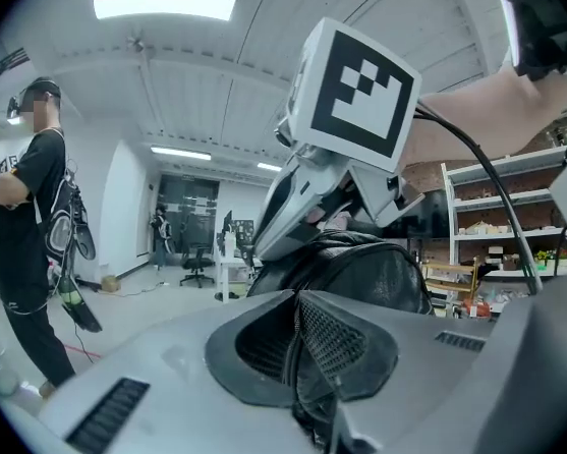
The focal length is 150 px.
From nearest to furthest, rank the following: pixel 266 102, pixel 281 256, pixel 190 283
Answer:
pixel 281 256, pixel 266 102, pixel 190 283

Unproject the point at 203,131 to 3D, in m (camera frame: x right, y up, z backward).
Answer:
(-1.579, 1.794, -2.501)

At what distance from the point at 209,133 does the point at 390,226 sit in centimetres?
383.2

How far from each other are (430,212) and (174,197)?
219.19 inches

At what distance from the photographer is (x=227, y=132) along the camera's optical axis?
2567mm

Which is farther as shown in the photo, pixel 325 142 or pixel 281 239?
pixel 281 239

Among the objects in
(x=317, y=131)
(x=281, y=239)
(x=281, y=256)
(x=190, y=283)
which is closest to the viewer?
(x=317, y=131)

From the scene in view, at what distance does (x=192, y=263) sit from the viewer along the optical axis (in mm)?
2679

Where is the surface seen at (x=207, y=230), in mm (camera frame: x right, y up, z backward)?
(-2094, -115, -4056)

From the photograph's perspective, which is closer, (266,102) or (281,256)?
(281,256)

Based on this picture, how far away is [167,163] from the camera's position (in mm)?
3405

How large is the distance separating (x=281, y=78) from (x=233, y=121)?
119.0 cm

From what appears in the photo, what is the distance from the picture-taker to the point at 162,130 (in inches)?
91.99

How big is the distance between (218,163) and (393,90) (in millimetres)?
4273

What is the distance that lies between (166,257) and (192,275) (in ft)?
5.698

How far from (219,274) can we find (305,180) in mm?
2716

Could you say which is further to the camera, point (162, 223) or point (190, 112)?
point (162, 223)

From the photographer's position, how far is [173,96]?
1.559 meters

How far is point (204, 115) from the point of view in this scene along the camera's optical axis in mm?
2066

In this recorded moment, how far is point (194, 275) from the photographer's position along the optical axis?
2.775 meters

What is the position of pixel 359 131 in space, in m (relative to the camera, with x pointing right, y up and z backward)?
(0.042, 0.053, -0.070)

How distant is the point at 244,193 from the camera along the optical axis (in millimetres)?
4339

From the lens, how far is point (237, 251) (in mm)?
1675
